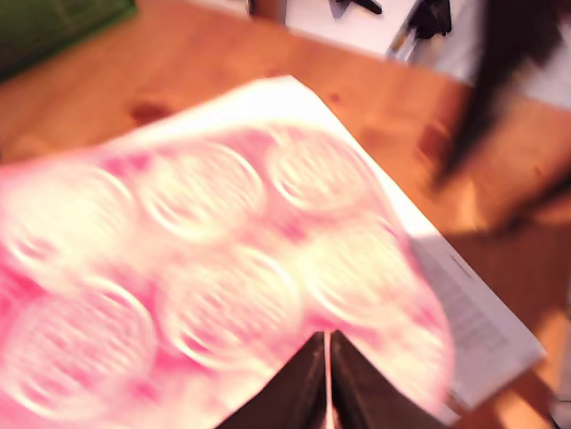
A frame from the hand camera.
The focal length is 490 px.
What is the true 3D distance from the point at 412,3 to the point at 361,60 (centimetres)?
78.5 cm.

Is the point at 421,34 or the point at 263,403 the nearer one?
The point at 263,403.

how far is it the point at 471,322 to the point at 421,34
(Unit: centimetres)
132.6 cm.

Please determine how far apart the point at 352,118 and the point at 17,13 are. (Unit: centimetres)
27.8 cm.

How far away from the viewer does the point at 17,13 sit (centimetres)?
40.9 cm.

What distance separates the point at 471,322 from the camera (centimetres)?
30.1 cm.

From where the camera stands, is the point at 352,118 or the point at 412,3 closer?
The point at 352,118.

